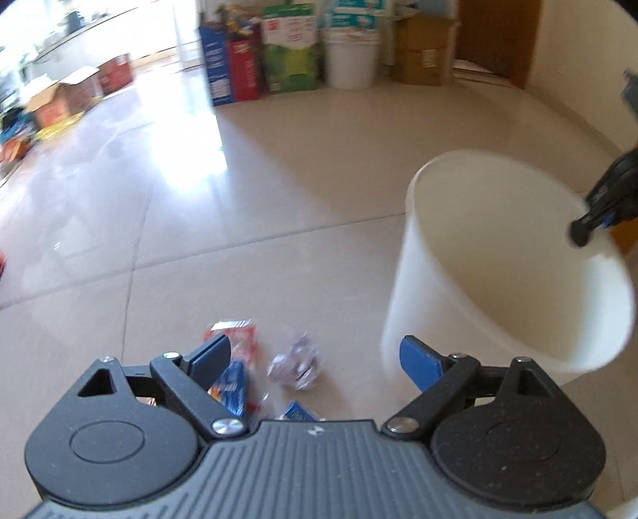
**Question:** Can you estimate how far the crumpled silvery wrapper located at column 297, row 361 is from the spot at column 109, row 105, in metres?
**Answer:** 1.841 m.

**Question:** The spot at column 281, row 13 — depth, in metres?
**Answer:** 0.800 m.

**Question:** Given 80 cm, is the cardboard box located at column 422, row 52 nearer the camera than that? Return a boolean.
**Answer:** False

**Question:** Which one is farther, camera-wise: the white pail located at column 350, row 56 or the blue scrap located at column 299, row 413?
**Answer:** The white pail.

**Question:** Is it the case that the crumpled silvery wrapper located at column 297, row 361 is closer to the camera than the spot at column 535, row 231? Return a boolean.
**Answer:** False

